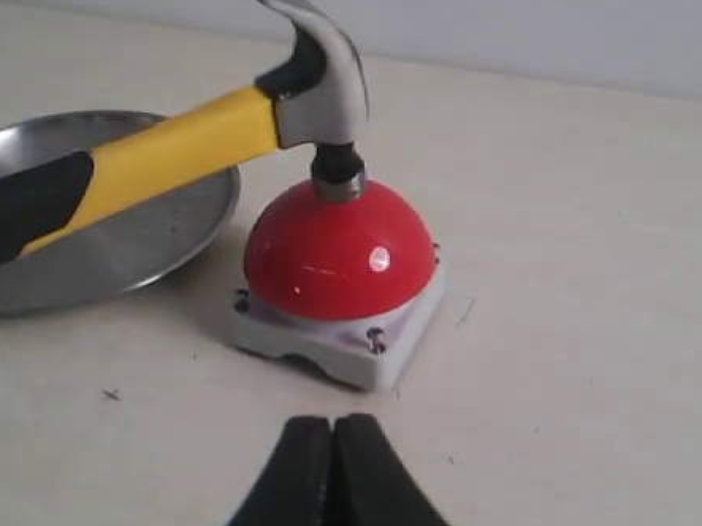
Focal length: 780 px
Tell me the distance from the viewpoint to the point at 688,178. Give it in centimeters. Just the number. 50.3
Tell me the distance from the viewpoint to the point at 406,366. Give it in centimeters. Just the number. 37.9
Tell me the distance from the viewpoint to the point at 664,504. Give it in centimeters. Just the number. 32.1
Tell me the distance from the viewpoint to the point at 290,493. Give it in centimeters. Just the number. 9.2
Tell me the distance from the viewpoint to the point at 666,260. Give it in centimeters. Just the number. 44.0
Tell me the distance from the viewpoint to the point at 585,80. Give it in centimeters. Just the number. 60.6
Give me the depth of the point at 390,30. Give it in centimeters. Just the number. 63.6
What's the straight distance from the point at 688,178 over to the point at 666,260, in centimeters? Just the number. 9.0
